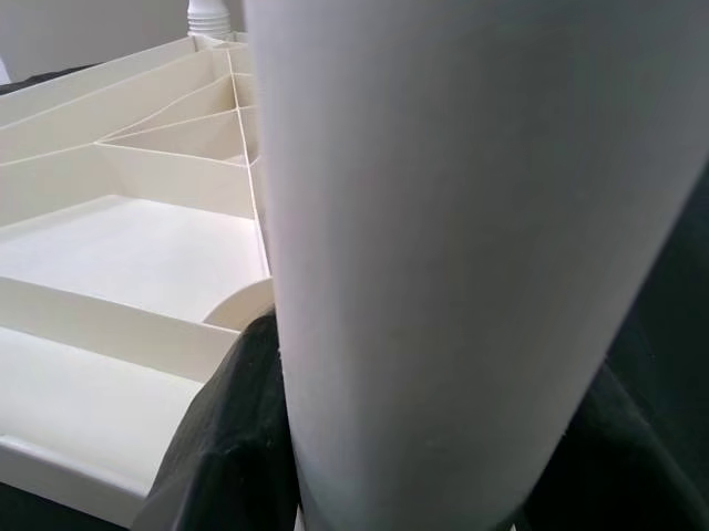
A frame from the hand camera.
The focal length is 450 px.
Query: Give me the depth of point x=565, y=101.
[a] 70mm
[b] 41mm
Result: [b]
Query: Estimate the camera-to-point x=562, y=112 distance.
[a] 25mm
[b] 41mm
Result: [b]
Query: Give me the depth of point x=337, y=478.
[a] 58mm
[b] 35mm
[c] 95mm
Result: [a]
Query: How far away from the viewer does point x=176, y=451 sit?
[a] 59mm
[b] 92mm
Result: [a]
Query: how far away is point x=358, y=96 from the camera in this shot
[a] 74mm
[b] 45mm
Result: [b]
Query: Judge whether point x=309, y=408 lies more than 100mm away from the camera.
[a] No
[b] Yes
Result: [a]
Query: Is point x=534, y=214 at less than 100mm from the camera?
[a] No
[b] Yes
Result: [b]
